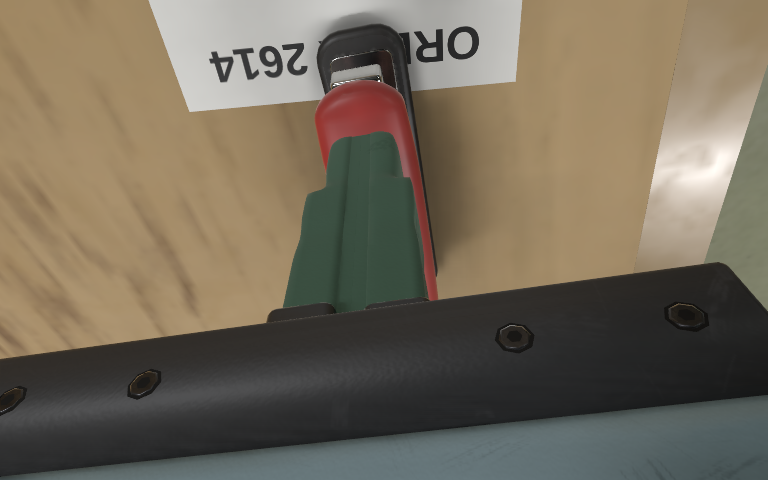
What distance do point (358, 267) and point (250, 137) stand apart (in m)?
0.154

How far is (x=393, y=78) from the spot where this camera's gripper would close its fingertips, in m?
0.067

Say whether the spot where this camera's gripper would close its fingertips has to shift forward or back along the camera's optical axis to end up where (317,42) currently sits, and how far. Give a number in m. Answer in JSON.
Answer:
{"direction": "forward", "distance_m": 0.050}

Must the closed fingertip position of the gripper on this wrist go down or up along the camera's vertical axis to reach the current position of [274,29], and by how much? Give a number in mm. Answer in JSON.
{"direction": "up", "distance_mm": 63}

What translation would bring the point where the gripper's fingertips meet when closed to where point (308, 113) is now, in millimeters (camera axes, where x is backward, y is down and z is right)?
(-70, -34, -30)

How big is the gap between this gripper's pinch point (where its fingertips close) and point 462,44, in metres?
0.087

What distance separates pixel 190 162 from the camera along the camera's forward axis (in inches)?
9.28

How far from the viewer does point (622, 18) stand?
0.195 meters

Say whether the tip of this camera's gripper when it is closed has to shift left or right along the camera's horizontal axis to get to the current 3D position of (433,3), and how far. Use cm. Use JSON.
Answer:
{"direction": "right", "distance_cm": 2.5}

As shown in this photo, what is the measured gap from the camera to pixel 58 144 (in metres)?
0.229

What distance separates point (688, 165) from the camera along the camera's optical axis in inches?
9.40

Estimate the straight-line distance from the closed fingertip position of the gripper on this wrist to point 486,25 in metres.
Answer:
0.093

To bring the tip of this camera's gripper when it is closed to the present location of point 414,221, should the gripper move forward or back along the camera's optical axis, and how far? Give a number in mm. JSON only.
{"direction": "back", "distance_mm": 43}

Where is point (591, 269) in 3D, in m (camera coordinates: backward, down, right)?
(-0.283, 0.018, 0.125)

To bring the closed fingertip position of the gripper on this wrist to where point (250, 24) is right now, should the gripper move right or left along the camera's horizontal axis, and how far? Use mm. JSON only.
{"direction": "left", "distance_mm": 50}

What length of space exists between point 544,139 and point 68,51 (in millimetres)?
217

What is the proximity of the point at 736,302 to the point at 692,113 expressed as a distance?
204 mm

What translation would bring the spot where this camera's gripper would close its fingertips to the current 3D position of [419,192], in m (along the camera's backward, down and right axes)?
(-0.032, 0.006, 0.019)

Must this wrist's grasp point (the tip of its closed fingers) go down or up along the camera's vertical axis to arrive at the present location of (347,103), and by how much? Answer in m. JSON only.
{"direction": "up", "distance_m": 0.021}

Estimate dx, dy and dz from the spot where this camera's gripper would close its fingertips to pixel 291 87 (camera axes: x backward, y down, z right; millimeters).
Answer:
(-62, -44, -37)
